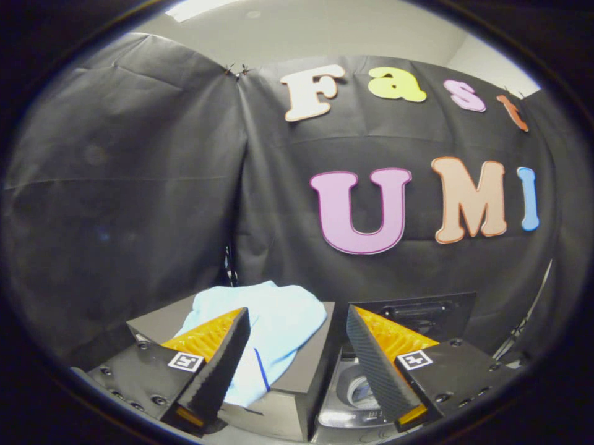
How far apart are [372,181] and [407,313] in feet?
1.331

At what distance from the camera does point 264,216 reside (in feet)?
2.125

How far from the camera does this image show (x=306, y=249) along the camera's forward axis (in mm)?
622

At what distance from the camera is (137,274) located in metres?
0.354

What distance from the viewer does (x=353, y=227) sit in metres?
0.570

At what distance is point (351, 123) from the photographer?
1.796 ft

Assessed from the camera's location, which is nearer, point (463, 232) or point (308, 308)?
point (308, 308)

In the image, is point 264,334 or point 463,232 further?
point 463,232

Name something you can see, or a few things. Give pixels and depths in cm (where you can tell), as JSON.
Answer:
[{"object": "dark box", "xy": [298, 383]}, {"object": "washing machine", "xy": [357, 395]}, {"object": "pale blue cloth", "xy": [273, 334], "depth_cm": 27.0}]

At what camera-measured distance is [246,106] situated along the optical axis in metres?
0.645

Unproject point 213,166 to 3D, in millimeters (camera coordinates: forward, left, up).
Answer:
(562, 254, 197)

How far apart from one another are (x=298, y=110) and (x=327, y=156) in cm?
23.3

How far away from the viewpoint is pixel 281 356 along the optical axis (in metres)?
0.218

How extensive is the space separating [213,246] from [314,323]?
0.401 meters

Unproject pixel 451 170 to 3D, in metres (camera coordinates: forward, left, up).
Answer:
(0.440, -0.443, 0.178)

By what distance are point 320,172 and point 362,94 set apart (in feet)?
1.219

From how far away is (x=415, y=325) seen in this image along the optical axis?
0.352m

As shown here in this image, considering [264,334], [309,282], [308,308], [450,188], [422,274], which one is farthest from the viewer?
[309,282]
